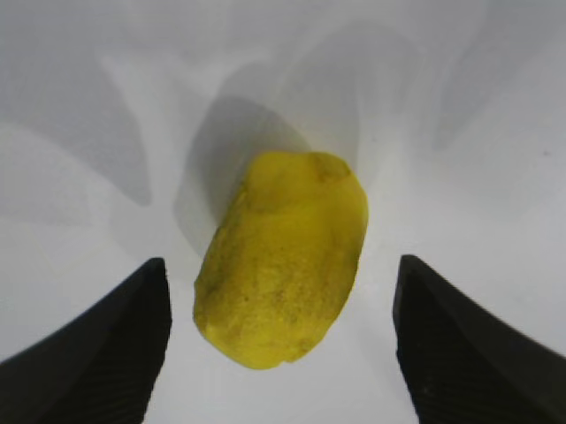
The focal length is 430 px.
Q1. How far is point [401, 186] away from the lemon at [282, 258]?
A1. They're about 6.5cm apart.

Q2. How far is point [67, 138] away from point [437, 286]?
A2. They're about 11.8cm apart.

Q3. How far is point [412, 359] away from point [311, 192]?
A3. They're about 4.9cm apart.

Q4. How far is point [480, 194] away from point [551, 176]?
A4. They're about 2.7cm apart.

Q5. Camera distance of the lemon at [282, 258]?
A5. The lemon at [282, 258] sits about 11.5cm away.

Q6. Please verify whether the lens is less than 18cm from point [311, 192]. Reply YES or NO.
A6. YES

